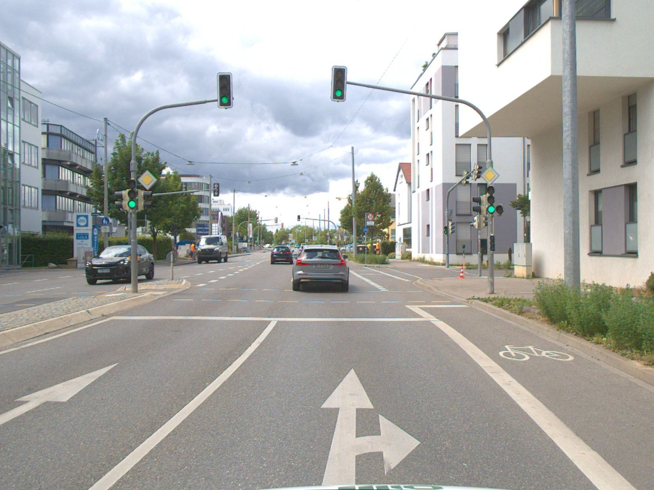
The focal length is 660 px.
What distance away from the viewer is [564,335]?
34.9 feet

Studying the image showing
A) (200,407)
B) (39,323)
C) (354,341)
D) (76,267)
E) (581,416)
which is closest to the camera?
(581,416)

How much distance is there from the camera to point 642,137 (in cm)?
2075

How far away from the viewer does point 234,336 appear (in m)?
11.3

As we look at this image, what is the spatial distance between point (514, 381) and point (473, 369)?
2.71 ft

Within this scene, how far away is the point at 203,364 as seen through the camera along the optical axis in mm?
8651

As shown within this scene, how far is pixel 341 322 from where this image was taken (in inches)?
528

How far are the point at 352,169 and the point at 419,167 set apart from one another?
9751 millimetres

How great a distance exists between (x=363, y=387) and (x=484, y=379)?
1.49m

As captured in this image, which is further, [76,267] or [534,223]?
[76,267]

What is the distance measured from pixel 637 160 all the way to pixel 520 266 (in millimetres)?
9539

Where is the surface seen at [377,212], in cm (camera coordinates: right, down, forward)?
(426, -263, 5597)

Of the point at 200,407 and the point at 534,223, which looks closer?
the point at 200,407

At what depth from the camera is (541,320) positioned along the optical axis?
1242 centimetres

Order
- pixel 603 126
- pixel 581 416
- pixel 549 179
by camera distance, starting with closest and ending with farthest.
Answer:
1. pixel 581 416
2. pixel 603 126
3. pixel 549 179

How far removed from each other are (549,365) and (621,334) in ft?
3.94

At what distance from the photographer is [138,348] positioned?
9899 millimetres

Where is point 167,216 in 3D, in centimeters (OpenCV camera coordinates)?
(-1529, -259, 6407)

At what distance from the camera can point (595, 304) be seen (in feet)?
33.7

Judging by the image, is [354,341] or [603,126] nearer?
[354,341]

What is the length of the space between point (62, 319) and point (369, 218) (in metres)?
41.2

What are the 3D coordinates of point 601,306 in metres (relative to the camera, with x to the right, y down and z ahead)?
(4.32, 0.93, 10.24)

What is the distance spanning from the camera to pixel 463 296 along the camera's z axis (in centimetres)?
1969
